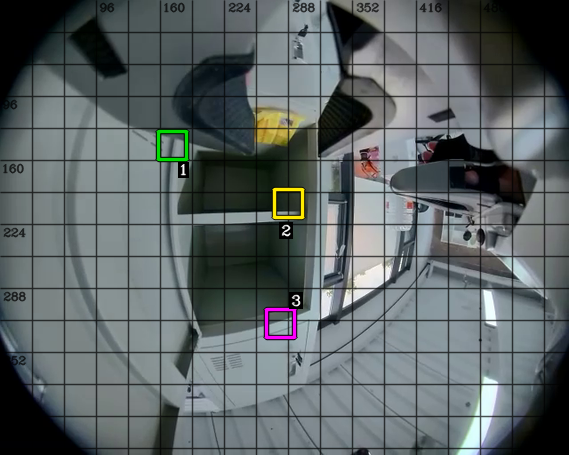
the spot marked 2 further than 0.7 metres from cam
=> No
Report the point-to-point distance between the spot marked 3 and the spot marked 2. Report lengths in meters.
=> 0.326
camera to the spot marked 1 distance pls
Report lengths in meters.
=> 0.141
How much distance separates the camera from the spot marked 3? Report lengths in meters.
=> 0.251
